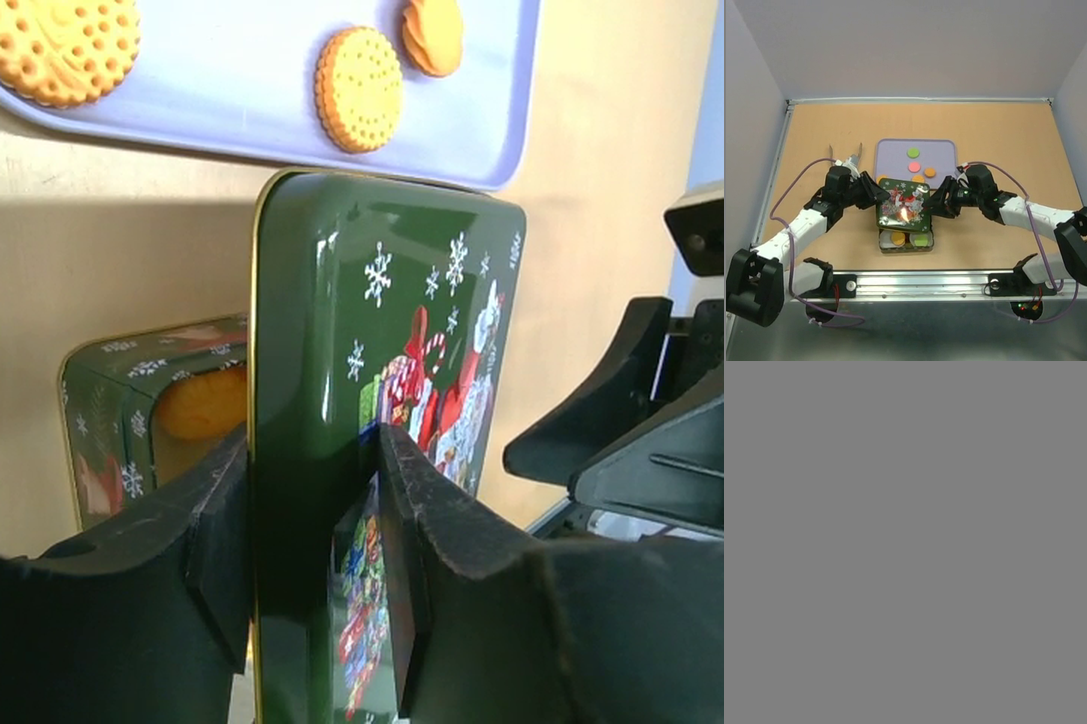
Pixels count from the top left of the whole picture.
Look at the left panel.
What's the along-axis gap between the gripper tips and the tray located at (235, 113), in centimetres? about 12.7 centimetres
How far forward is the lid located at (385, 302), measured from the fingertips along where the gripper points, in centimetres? about 1.5 centimetres
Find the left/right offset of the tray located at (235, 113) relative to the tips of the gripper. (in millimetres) left: 33 millimetres
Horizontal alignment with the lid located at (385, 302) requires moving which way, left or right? right
